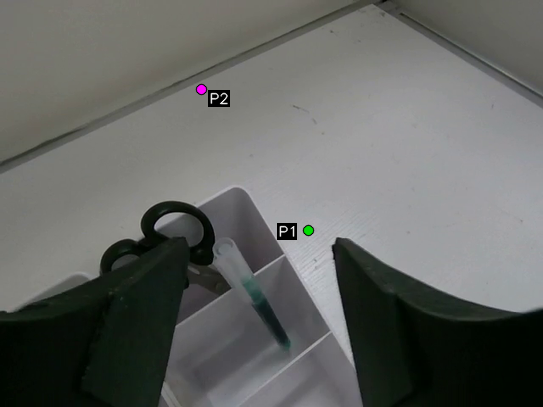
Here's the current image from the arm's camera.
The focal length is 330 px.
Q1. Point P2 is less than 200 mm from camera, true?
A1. No

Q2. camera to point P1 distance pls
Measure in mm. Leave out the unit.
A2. 335

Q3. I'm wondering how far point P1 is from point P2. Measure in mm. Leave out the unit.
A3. 246

